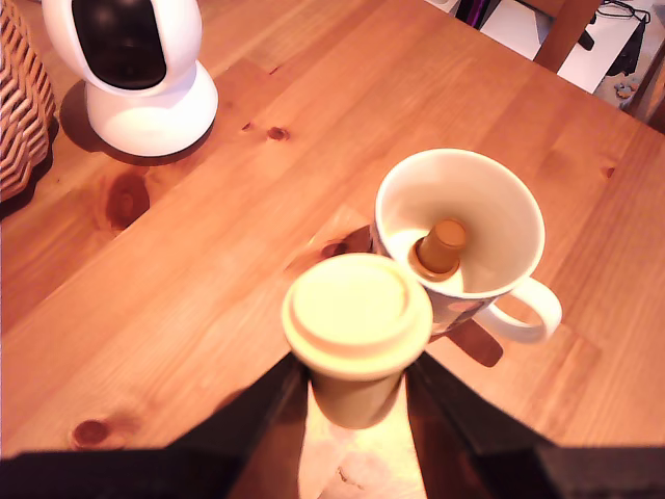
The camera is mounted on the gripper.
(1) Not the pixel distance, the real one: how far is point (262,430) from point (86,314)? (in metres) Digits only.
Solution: 0.22
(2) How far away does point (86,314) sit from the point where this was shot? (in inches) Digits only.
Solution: 10
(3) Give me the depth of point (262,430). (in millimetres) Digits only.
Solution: 87
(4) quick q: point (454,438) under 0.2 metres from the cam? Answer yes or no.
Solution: yes
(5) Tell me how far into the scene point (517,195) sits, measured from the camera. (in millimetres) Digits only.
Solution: 237
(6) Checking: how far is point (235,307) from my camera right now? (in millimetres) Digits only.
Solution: 276
